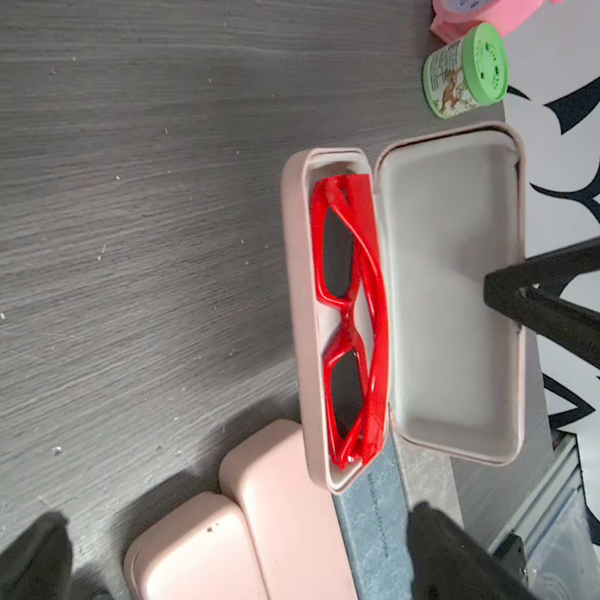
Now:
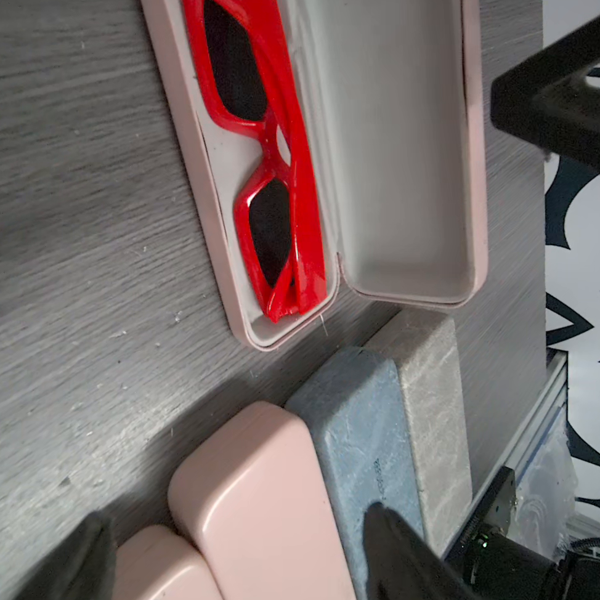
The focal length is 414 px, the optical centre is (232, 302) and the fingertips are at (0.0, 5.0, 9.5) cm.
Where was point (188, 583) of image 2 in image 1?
[231, 523]
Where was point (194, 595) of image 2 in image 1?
[235, 534]
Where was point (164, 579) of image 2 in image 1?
[218, 515]
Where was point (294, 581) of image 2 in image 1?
[304, 554]
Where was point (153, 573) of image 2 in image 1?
[210, 509]
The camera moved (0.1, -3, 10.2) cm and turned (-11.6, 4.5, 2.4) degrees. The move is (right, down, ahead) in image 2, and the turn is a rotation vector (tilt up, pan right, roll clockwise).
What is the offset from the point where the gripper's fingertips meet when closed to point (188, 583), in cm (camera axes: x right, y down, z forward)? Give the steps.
In image 1: (231, 523)
Lens distortion: small
Without the rotation = (231, 523) rotated by (11.6, -4.5, -2.4) degrees = (207, 425)
Disparity in y = 425 − 583 = -158 px
Pixels from centre = 425 − 302 = 123 px
Depth = (focal length × move down − pixels from centre × move ahead) ÷ disparity = (414 × (-3) − 123 × 10.2) ÷ (-158) = (-1242 − 1254.6) ÷ (-158) = -2496.6 ÷ (-158) = 15.8 cm
Right of the camera ≈ -1.7 cm
Down from the camera ≈ 10.1 cm
From the fingertips = (right, down, depth) − fingertips = (-1.7, 10.1, 15.8) − (0.0, 5.0, 9.5) = (-1.7, 5.1, 6.3) cm
If I closed now, would that point be between the fingertips? no
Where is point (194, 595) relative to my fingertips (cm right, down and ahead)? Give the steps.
In image 1: (235, 534)
Lens distortion: small
Without the rotation = (235, 534) rotated by (11.6, -4.5, -2.4) degrees = (211, 434)
Disparity in y = 434 − 595 = -161 px
Pixels from centre = 434 − 302 = 132 px
Depth = (focal length × move down − pixels from centre × move ahead) ÷ disparity = (414 × (-3) − 132 × 10.2) ÷ (-161) = (-1242 − 1346.4) ÷ (-161) = -2588.4 ÷ (-161) = 16.1 cm
Right of the camera ≈ -1.5 cm
Down from the camera ≈ 10.7 cm
From the fingertips = (right, down, depth) − fingertips = (-1.5, 10.7, 16.1) − (0.0, 5.0, 9.5) = (-1.5, 5.7, 6.6) cm
If I closed now, would that point be between the fingertips? no
